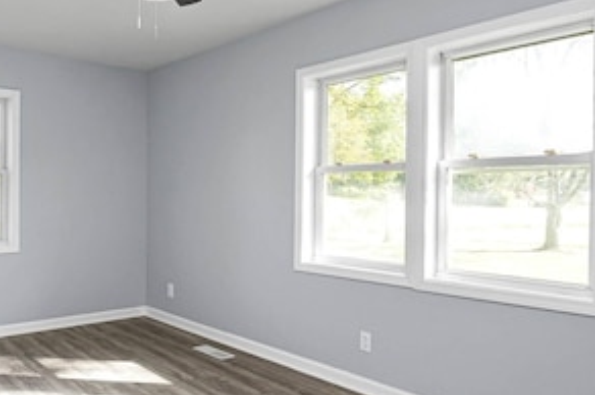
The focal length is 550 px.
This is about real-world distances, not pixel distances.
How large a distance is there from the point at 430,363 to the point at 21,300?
11.2ft

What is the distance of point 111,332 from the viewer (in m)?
4.71

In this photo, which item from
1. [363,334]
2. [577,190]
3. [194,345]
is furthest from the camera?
[194,345]

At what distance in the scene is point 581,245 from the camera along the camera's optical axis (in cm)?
307

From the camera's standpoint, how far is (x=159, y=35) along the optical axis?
4.37 metres

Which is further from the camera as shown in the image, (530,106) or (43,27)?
(43,27)

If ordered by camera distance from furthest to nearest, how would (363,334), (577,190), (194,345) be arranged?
(194,345)
(363,334)
(577,190)

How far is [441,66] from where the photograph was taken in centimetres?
351

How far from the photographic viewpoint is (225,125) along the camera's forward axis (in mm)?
4714

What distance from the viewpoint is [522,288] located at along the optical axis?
3228 mm

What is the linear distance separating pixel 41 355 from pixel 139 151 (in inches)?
92.2

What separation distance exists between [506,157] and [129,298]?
148 inches

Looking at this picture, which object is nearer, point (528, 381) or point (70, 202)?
point (528, 381)

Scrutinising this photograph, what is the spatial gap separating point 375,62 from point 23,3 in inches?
94.1

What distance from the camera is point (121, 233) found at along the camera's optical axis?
5.34 meters

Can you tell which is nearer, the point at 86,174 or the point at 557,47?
the point at 557,47

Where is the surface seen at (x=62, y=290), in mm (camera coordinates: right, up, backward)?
(-2233, -885, -4832)

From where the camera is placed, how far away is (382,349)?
3651 mm

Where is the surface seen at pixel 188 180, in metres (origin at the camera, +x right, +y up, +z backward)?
(-1.05, 0.16, -5.06)

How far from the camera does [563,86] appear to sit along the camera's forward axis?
10.3ft

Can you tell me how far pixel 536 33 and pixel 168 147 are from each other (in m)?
3.26

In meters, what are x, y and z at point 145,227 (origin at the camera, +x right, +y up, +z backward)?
(-1.61, -0.31, -5.55)

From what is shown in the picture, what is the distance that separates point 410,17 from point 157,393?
2805 mm
